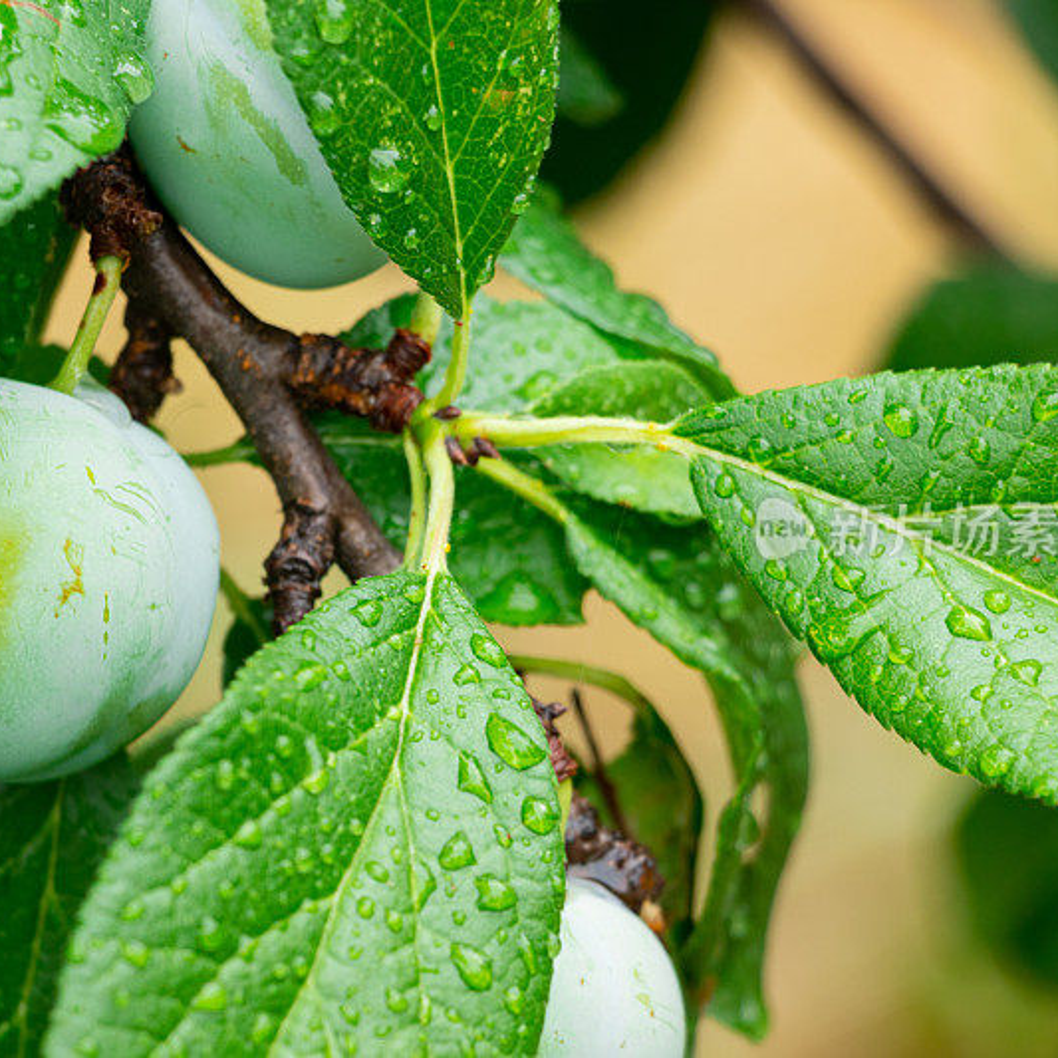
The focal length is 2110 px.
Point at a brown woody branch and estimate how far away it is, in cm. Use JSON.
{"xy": [251, 380], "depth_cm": 21.9}
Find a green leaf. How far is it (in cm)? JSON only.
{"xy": [749, 721], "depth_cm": 23.1}
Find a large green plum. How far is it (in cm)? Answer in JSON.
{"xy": [10, 580], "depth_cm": 18.9}
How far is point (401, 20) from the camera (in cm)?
18.7
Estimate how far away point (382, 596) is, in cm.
19.6
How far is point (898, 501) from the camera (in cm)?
20.3
